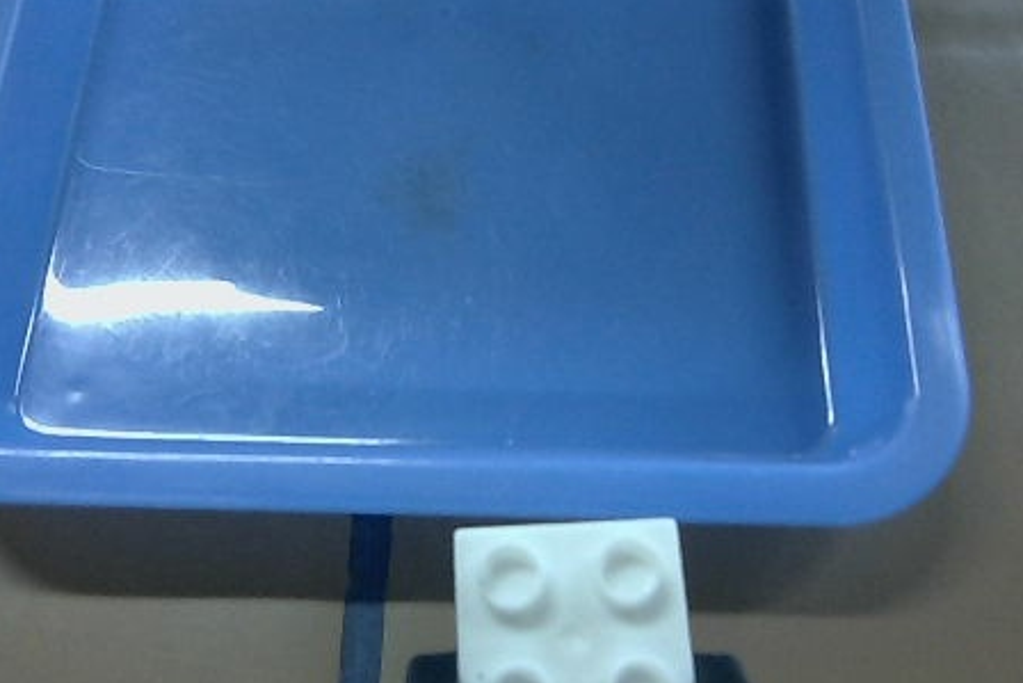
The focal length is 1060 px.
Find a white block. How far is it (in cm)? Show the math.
Position in the image: (574, 649)
Opposite edges: (457, 649), (688, 636)
Span in the image = √((688 - 457)² + (649 - 636)²) = 231 px
True span ≈ 3.2 cm
Depth = focal length · true span / span in the image = 1060 · 3.2 / 231 = 14.7 cm
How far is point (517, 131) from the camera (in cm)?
31.5
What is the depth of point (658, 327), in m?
0.289
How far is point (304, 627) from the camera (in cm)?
25.7
